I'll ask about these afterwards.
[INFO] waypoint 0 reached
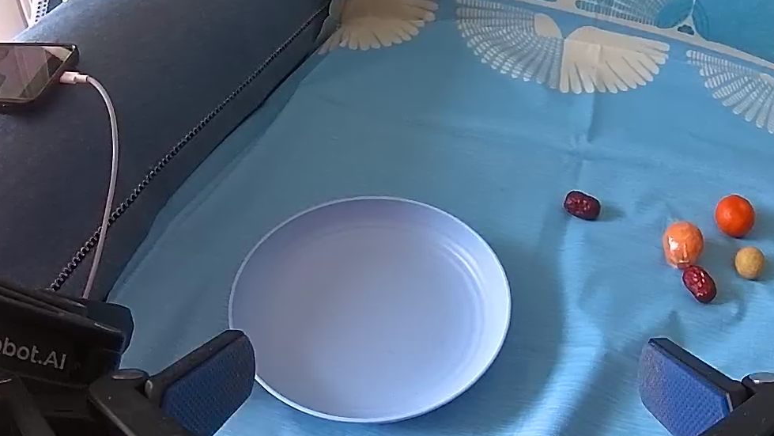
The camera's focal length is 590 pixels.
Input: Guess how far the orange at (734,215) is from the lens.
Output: approx. 0.468 meters
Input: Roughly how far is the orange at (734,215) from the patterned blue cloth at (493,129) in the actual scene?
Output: approx. 0.244 meters
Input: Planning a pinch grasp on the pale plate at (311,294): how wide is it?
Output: approx. 0.196 meters
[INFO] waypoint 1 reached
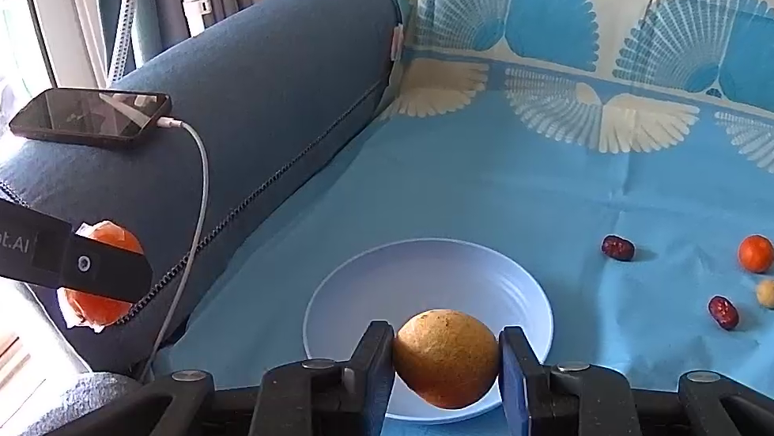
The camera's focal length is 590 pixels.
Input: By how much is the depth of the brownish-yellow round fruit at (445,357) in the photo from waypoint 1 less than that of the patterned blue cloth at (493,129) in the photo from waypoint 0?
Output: 0.453 meters
